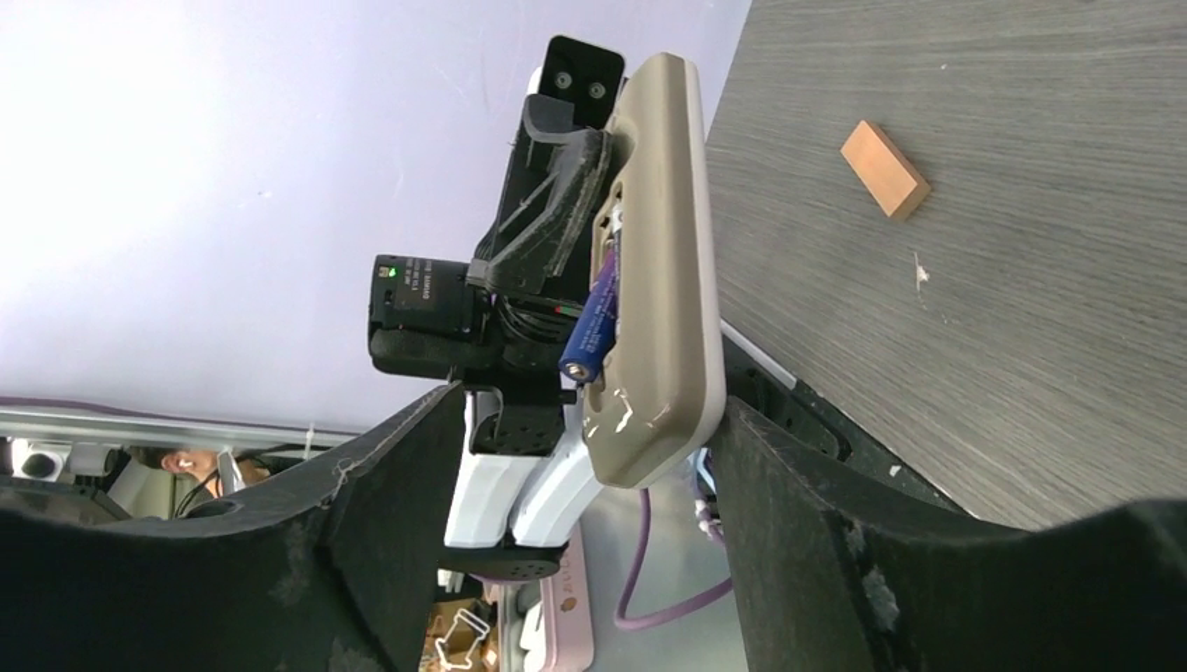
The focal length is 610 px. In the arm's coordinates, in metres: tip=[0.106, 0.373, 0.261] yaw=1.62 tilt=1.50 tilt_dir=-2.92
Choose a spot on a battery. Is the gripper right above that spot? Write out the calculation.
Battery: at (591, 339)
Where the gripper would land: (592, 407)
Error right in the picture ≈ 0.007 m
Error up in the picture ≈ 0.015 m
Picture right, in the arm's axes = (cos(yaw), sin(yaw)) = (cos(1.62), sin(1.62)) = (-0.049, 0.999)
Picture up, in the arm's axes = (-sin(yaw), cos(yaw)) = (-0.999, -0.049)
Move = error right * picture right + error up * picture up = 0.007 * (-0.049, 0.999) + 0.015 * (-0.999, -0.049) = (-0.015, 0.006) m
New position = tip + move = (0.106, 0.373) + (-0.015, 0.006) = (0.091, 0.379) m
Length of the move = sqrt((-0.015)^2 + 0.006^2) = 0.016 m
Lined up (within 0.02 m)? 0.016 < 0.02, so yes
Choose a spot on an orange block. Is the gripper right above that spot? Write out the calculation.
Orange block: at (896, 185)
Where the gripper would land: (592, 407)
Error right in the picture ≈ -0.056 m, ignoring height (the point only appears right of the landing spot because of the viewpoint)
Error up in the picture ≈ 0.200 m
Picture right, in the arm's axes = (cos(yaw), sin(yaw)) = (cos(1.62), sin(1.62)) = (-0.049, 0.999)
Picture up, in the arm's axes = (-sin(yaw), cos(yaw)) = (-0.999, -0.049)
Move = error right * picture right + error up * picture up = -0.056 * (-0.049, 0.999) + 0.200 * (-0.999, -0.049) = (-0.197, -0.066) m
New position = tip + move = (0.106, 0.373) + (-0.197, -0.066) = (-0.091, 0.307) m
Length of the move = sqrt((-0.197)^2 + (-0.066)^2) = 0.208 m
Lined up (within 0.02 m)? 0.208 >= 0.02, so no
